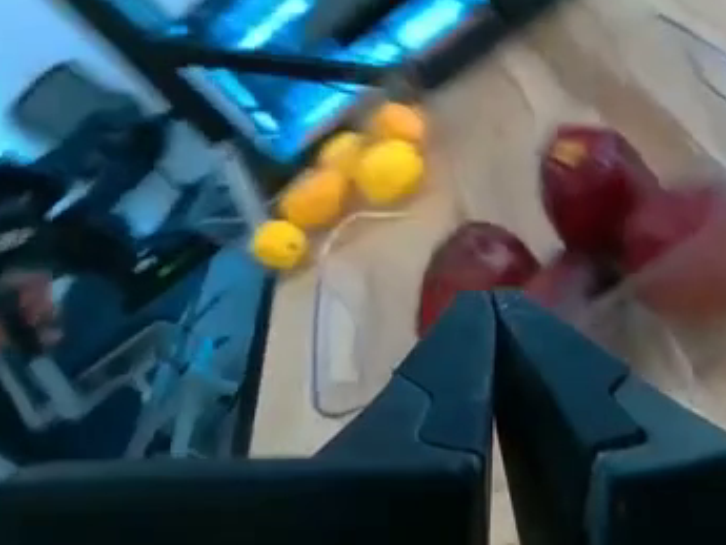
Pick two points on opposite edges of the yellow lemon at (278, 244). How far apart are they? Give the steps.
Physical size: about 5.1 cm
Edge pixels: (258, 231), (300, 259)
Size in pixels = sqrt((300 - 258)^2 + (259 - 231)^2) = 50 px
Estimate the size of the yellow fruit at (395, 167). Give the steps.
Physical size: about 6.4 cm
Edge pixels: (359, 186), (419, 156)
Size in pixels = sqrt((419 - 359)^2 + (186 - 156)^2) = 67 px
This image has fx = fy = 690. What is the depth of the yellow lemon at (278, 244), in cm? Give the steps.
Distance from the camera = focal length * physical size / size in pixels = 690 * 5.1 / 50 = 70.4 cm
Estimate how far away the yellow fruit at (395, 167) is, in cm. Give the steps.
Distance from the camera = focal length * physical size / size in pixels = 690 * 6.4 / 67 = 65.9 cm
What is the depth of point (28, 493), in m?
0.035
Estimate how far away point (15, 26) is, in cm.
326.5
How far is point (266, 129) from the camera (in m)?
0.821
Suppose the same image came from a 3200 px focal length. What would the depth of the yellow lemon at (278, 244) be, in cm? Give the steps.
Distance from the camera = focal length * physical size / size in pixels = 3200 * 5.1 / 50 = 326.4 cm
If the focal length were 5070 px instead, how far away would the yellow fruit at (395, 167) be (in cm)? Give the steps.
Distance from the camera = focal length * physical size / size in pixels = 5070 * 6.4 / 67 = 484.3 cm
